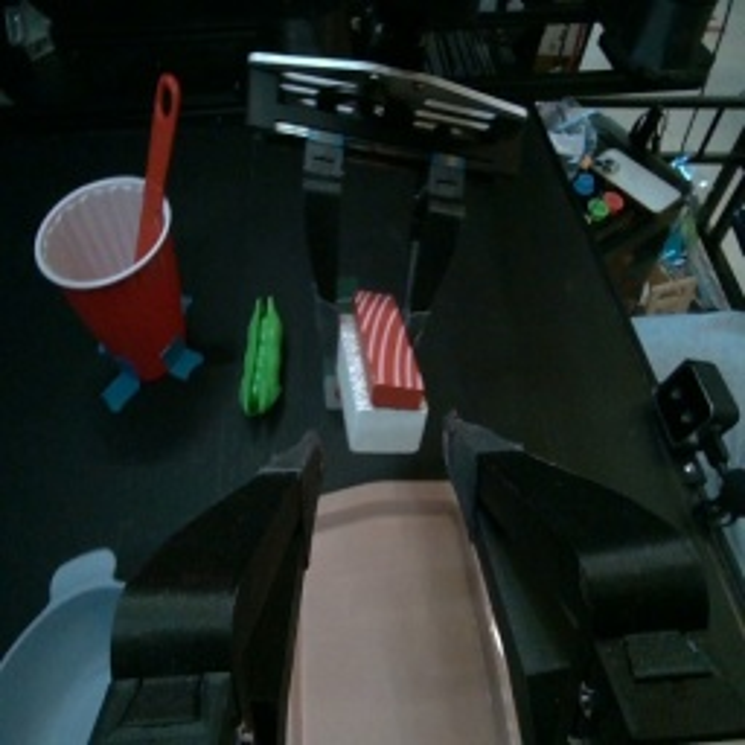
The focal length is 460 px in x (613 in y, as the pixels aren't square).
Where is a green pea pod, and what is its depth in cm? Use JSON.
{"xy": [260, 391], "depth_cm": 39.0}
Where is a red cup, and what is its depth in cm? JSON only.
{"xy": [85, 245], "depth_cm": 37.8}
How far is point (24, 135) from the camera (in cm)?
58.0
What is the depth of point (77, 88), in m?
0.625
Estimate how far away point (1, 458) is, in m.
0.380
